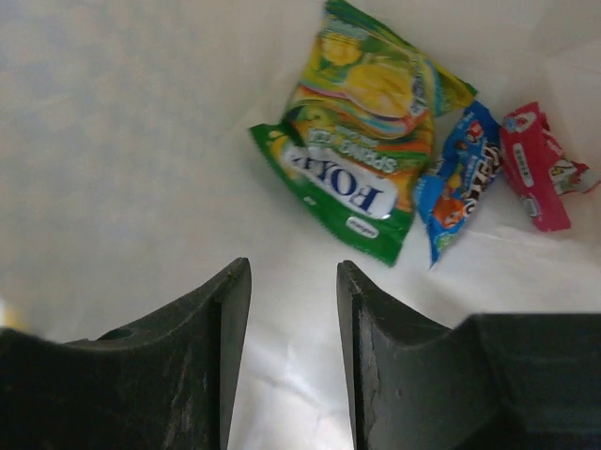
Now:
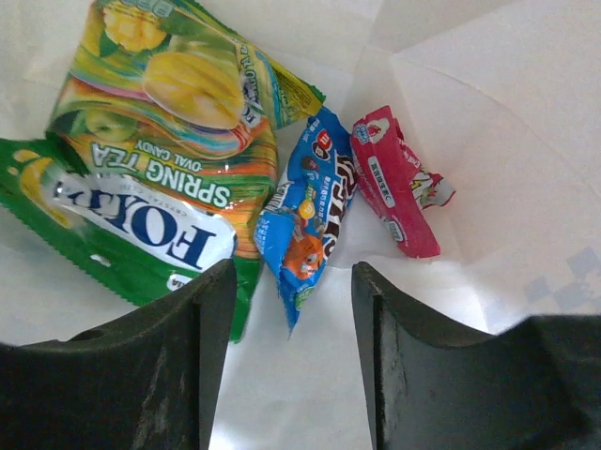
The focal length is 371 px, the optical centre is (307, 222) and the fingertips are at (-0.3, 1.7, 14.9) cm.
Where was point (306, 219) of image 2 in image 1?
[453, 188]
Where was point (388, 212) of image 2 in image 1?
[526, 190]
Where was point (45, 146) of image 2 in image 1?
[283, 127]
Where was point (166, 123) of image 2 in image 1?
[357, 113]
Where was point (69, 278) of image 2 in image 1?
[289, 211]
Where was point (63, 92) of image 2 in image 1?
[294, 94]
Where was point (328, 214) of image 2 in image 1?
[471, 183]
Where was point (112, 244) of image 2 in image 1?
[316, 191]
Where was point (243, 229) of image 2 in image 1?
[403, 189]
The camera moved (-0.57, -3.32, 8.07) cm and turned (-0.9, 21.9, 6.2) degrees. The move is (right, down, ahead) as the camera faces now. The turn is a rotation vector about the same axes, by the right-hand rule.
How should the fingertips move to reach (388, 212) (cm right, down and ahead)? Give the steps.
Same point in image 1: (526, 190)
Lens distortion: small
Corrected for the turn = (526, 190) rotated by (0.9, -21.9, -6.2) degrees = (360, 175)
Parallax in y = 175 - 212 = -37 px
Pixels from centre = 175 - 222 = -47 px
Depth = (focal length * move down - pixels from centre * move ahead) / parallax = (371 * (-3.32) - (-47) * 8.07) / (-37) = (-1231.72 - (-379.29)) / (-37) = -852.43 / (-37) = 23.0 cm
Right of the camera = (x - centre x) * depth / focal length = (388 - 307) * 23.0 / 371 = 5.0 cm
Down from the camera = (y - centre y) * depth / focal length = (212 - 222) * 23.0 / 371 = -0.6 cm
Offset = (right, down, depth) - fingertips = (5.0, -0.6, 23.0) - (-0.3, 1.7, 14.9) = (5.3, -2.3, 8.1) cm
If I closed now, would that point be between the fingertips? no
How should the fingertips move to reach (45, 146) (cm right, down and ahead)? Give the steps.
Same point in image 1: (283, 127)
Lens distortion: small
Corrected for the turn = (283, 127) rotated by (0.9, -21.9, -6.2) degrees = (117, 121)
Parallax in x = 117 - 45 = 72 px
Pixels from centre = 117 - 307 = -190 px
Depth = (focal length * move right - pixels from centre * move ahead) / parallax = (371 * (-0.57) - (-190) * 8.07) / 72 = (-211.47 - (-1533.3)) / 72 = 1321.83 / 72 = 18.4 cm
Right of the camera ≈ -13.2 cm
Down from the camera ≈ -3.8 cm
Offset = (right, down, depth) - fingertips = (-13.2, -3.8, 18.4) - (-0.3, 1.7, 14.9) = (-12.9, -5.5, 3.5) cm
If I closed now, would that point be between the fingertips? no
